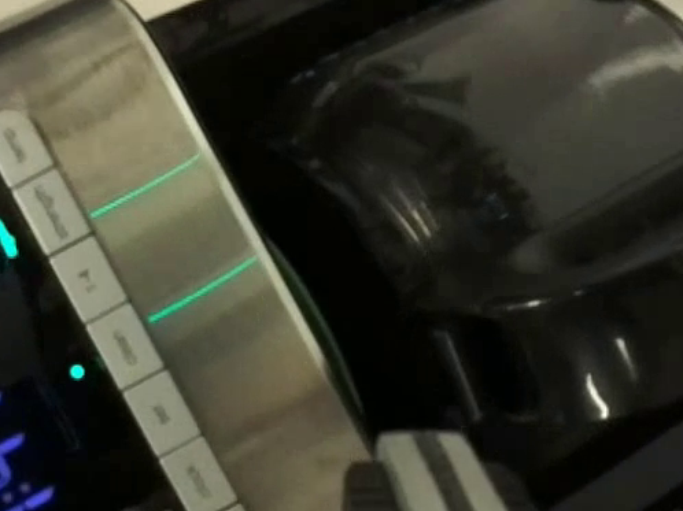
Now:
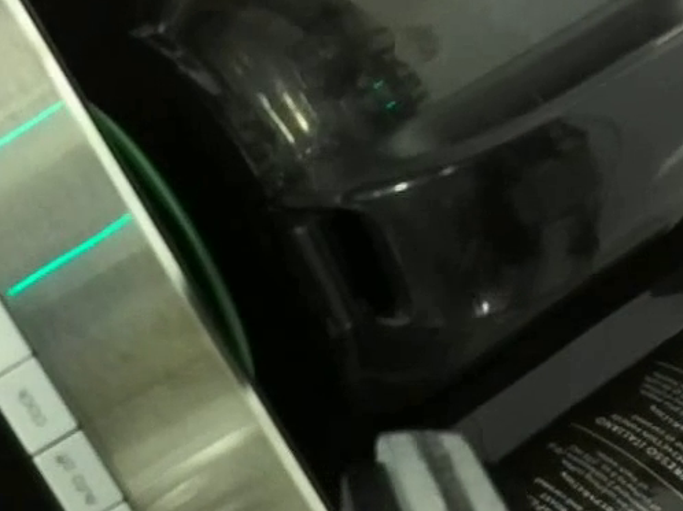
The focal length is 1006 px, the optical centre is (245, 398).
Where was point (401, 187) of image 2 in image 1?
[534, 303]
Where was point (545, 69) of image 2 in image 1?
[654, 197]
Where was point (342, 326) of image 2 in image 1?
[464, 420]
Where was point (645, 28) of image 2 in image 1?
out of view
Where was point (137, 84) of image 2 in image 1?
[275, 191]
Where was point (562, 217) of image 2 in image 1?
[676, 334]
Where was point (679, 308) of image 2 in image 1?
out of view
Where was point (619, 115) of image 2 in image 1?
out of view
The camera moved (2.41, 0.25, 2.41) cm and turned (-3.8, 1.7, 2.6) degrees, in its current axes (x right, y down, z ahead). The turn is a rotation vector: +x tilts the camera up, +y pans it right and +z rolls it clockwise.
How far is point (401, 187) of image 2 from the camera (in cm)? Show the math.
Match in image 1: (534, 303)
Lens distortion: small
Without the rotation = (534, 303) rotated by (3.8, -1.7, -2.6) degrees = (498, 224)
Parallax in x = 498 - 401 = 97 px
Pixels from centre = 498 - 245 = 253 px
Depth = (focal length × move right - pixels from centre × move ahead) / parallax = (1006 × 2.41 - 253 × 2.41) / 97 = (2424.46 - 609.73) / 97 = 1814.73 / 97 = 18.7 cm
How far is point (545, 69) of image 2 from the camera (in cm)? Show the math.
Match in image 1: (654, 197)
Lens distortion: small
Without the rotation = (654, 197) rotated by (3.8, -1.7, -2.6) degrees = (615, 111)
Parallax in x = 615 - 545 = 70 px
Pixels from centre = 615 - 245 = 370 px
Depth = (focal length × move right - pixels from centre × move ahead) / parallax = (1006 × 2.41 - 370 × 2.41) / 70 = (2424.46 - 891.7) / 70 = 1532.76 / 70 = 21.9 cm
